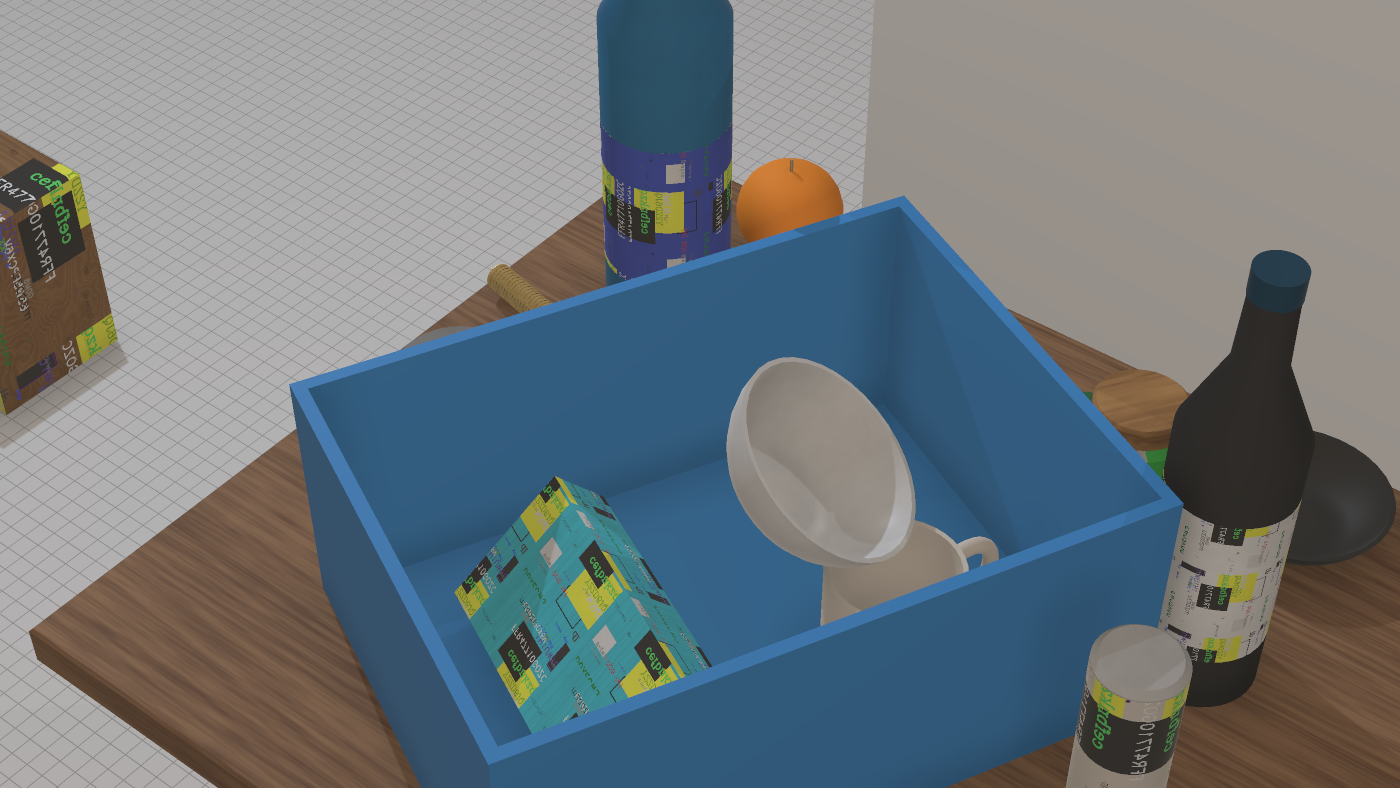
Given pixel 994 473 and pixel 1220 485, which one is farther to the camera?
pixel 994 473

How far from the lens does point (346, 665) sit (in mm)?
1334

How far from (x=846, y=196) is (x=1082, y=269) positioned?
1200 millimetres

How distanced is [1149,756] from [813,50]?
7.599 feet

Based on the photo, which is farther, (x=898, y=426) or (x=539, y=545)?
(x=898, y=426)

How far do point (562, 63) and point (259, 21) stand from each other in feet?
1.589

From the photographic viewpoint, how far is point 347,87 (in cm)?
331.0

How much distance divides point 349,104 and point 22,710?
1160 mm

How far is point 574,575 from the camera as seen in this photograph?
127.2cm

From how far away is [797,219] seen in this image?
156.6cm

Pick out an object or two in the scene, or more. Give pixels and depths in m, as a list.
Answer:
- box [574,611]: 1.263 m

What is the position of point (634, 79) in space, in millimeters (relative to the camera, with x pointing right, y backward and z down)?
(-41, -1418, -199)

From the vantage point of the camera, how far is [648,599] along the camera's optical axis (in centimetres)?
125.5

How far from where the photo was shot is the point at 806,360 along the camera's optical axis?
1.292 meters

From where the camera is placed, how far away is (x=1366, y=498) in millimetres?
1416

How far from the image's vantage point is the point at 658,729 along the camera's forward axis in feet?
3.644

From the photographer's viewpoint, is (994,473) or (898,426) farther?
(898,426)

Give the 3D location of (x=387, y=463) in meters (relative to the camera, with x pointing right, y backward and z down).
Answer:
(-0.185, -1.327, 0.041)
